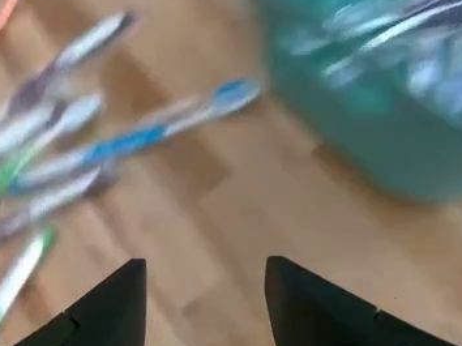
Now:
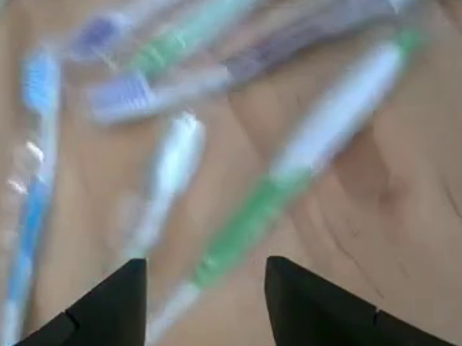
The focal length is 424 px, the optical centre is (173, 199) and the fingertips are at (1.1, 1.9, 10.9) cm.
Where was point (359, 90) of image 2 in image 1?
[28, 260]
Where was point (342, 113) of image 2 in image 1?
[18, 275]
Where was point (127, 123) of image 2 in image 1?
out of view
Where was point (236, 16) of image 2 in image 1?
out of view
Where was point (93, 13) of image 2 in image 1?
out of view
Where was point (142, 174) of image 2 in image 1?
out of view
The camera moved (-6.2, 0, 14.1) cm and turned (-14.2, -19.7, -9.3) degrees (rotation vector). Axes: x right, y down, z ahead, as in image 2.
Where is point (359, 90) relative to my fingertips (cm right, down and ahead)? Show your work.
Same point in image 1: (28, 260)
Lens distortion: small
Corrected for the turn = (28, 260) rotated by (14.2, 19.7, 9.3) degrees = (180, 142)
Disparity in x = 180 − 359 = -179 px
Pixels from centre = 180 − 173 = 7 px
Depth = (focal length × move right − pixels from centre × move ahead) ÷ disparity = (424 × (-6.2) − 7 × 14.1) ÷ (-179) = (-2628.8 − 98.7) ÷ (-179) = -2727.5 ÷ (-179) = 15.2 cm
Right of the camera = (x − centre x) × depth ÷ focal length = (359 − 173) × 15.2 ÷ 424 = 6.7 cm
Down from the camera = (y − centre y) × depth ÷ focal length = (90 − 199) × 15.2 ÷ 424 = -3.9 cm
Offset = (right, down, depth) − fingertips = (6.7, -3.9, 15.2) − (1.1, 1.9, 10.9) = (5.6, -5.8, 4.3) cm
Between the fingers? no
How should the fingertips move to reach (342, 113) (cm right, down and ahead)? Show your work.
Same point in image 1: (18, 275)
Lens distortion: small
Corrected for the turn = (18, 275) rotated by (14.2, 19.7, 9.3) degrees = (170, 154)
Disparity in x = 170 − 342 = -172 px
Pixels from centre = 170 − 173 = -3 px
Depth = (focal length × move right − pixels from centre × move ahead) ÷ disparity = (424 × (-6.2) − (-3) × 14.1) ÷ (-172) = (-2628.8 − (-42.3)) ÷ (-172) = -2586.5 ÷ (-172) = 15.0 cm
Right of the camera = (x − centre x) × depth ÷ focal length = (342 − 173) × 15.0 ÷ 424 = 6.0 cm
Down from the camera = (y − centre y) × depth ÷ focal length = (113 − 199) × 15.0 ÷ 424 = -3.0 cm
Offset = (right, down, depth) − fingertips = (6.0, -3.0, 15.0) − (1.1, 1.9, 10.9) = (4.9, -4.9, 4.1) cm
Between the fingers? no
